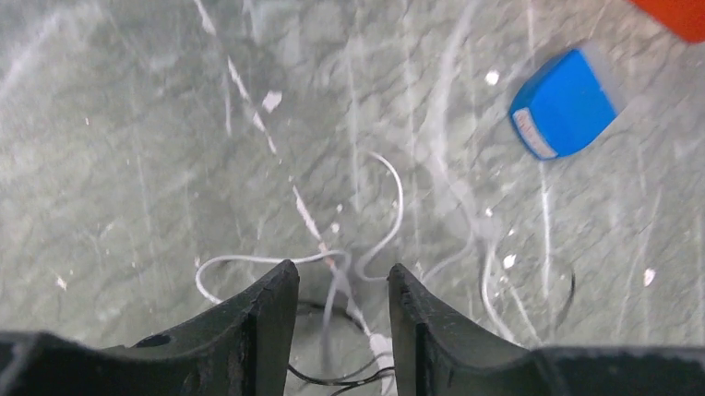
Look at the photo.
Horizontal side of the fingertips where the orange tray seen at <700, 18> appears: right
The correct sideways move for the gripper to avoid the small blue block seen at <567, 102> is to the left.
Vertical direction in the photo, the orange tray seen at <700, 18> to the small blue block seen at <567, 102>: down.
